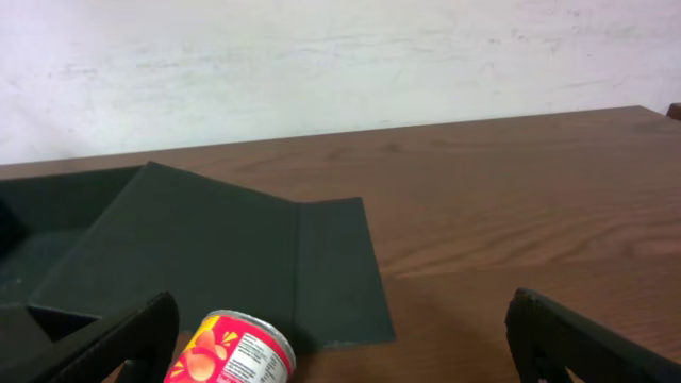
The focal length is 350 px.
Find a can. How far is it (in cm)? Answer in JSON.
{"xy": [237, 351], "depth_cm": 19.1}
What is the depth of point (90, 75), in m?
0.555
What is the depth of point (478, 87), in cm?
59.0
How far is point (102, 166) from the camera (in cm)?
58.4
